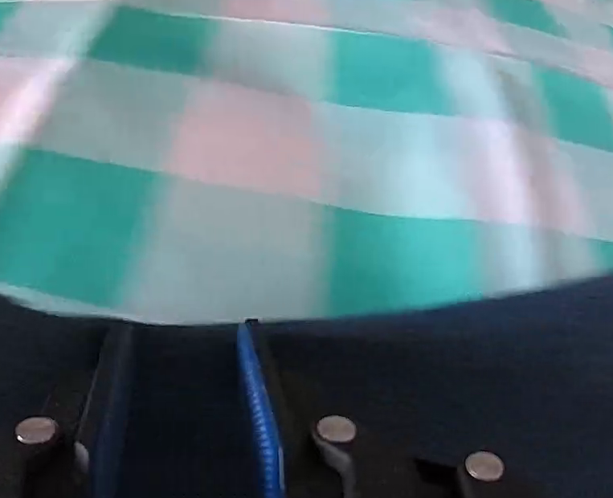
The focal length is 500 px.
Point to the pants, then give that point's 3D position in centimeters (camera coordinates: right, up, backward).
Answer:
[508, 410], at (6.0, -4.5, -12.8)

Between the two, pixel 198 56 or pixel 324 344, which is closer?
pixel 324 344

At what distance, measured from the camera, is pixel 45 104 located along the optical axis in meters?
0.171

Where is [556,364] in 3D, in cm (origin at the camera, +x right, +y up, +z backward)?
(7.9, -3.5, -13.7)

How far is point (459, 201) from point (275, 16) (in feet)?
0.447

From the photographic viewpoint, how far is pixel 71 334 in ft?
0.391

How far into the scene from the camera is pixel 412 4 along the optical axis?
0.263 m

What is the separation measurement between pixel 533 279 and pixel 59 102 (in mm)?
191

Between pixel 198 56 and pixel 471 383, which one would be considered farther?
pixel 198 56

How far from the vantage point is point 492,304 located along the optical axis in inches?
5.71

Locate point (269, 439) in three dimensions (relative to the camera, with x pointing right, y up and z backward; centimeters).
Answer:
(-0.5, -3.3, -8.1)

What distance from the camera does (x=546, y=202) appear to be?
18.3 centimetres

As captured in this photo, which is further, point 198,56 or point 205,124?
point 198,56

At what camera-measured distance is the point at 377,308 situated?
14.7 cm

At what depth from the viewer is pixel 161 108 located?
0.591 ft

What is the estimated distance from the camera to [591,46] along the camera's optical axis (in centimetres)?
27.7

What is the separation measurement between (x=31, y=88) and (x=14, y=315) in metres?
0.108

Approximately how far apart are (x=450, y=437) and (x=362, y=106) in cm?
13.3
